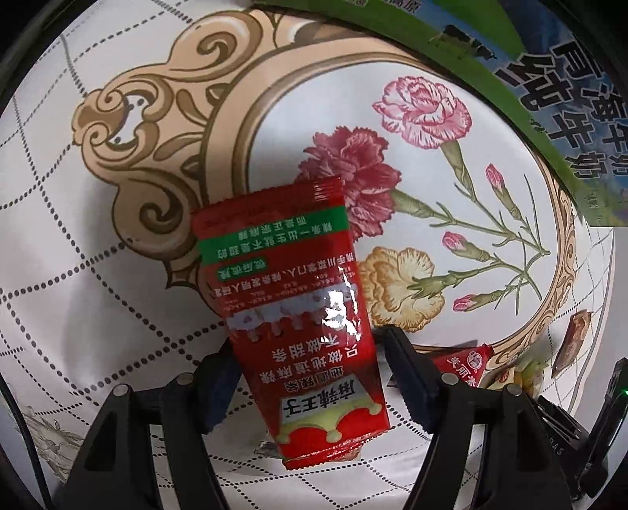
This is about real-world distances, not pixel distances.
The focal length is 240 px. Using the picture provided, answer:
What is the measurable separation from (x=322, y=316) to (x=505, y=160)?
0.144m

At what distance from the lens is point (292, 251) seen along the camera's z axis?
3.47 inches

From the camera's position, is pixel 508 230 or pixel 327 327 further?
pixel 508 230

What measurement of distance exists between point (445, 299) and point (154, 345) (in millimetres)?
162

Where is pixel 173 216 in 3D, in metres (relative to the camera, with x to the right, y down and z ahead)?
(-0.062, -0.022, 0.091)

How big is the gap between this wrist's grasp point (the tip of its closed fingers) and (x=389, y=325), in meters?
0.041

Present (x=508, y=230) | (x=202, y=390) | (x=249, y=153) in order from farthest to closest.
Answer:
(x=508, y=230) > (x=249, y=153) > (x=202, y=390)

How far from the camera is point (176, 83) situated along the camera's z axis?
0.075 metres

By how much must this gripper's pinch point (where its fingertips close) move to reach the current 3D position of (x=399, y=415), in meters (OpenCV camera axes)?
(0.063, 0.077, 0.017)

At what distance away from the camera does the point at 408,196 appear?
10.3cm

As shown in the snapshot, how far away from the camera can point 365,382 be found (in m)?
0.100

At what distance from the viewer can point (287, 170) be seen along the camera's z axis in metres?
0.094

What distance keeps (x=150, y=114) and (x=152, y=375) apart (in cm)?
13.8

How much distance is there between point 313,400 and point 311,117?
0.123 m

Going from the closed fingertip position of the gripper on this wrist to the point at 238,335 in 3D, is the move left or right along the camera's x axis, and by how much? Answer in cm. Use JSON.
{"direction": "left", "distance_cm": 3.0}

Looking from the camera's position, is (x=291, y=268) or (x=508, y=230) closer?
(x=291, y=268)

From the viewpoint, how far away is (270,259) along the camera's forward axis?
3.44 inches

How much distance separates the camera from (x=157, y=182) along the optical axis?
86 millimetres

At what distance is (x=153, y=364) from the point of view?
10.5cm

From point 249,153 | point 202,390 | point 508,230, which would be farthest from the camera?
point 508,230

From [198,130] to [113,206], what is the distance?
56 millimetres

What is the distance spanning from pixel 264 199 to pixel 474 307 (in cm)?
13.5

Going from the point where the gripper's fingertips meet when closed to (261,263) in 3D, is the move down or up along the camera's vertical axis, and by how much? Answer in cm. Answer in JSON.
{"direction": "up", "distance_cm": 3.6}

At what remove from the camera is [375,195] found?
0.102 m

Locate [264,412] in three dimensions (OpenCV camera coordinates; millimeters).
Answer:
(-23, 66, 94)

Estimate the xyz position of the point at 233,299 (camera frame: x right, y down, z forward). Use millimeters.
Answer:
(-31, 12, 87)
